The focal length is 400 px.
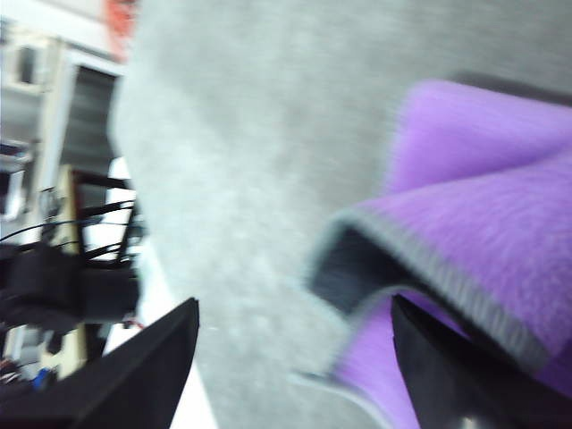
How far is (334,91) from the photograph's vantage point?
231mm

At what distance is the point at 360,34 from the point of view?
0.220m

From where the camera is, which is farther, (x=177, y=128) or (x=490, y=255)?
(x=177, y=128)

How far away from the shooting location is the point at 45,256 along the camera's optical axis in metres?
0.443

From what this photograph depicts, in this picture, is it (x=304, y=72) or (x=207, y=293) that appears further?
(x=207, y=293)

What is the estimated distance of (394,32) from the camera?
0.199 meters

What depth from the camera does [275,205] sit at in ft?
0.871

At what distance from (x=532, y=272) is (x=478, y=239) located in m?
0.013

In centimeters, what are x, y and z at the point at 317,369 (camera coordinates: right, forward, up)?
(1.2, 21.1, -8.1)

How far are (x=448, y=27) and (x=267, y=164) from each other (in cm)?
14.4

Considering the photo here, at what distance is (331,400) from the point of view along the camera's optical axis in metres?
0.200

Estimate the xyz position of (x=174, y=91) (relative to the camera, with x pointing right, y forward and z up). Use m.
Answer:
(-0.139, 0.474, 0.142)

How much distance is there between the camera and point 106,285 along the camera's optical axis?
0.465m

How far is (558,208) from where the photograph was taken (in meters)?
0.100

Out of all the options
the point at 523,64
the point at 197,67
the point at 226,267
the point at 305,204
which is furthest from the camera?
the point at 197,67

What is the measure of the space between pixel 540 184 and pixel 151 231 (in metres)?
0.435

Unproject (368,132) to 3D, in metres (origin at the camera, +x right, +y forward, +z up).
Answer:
(0.038, 0.205, 0.041)

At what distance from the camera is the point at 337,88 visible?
0.754 feet

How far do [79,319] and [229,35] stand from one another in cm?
34.2

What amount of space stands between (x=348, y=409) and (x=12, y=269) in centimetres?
40.0

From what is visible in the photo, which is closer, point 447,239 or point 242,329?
point 447,239

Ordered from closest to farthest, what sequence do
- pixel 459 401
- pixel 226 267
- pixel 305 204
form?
pixel 459 401 → pixel 305 204 → pixel 226 267
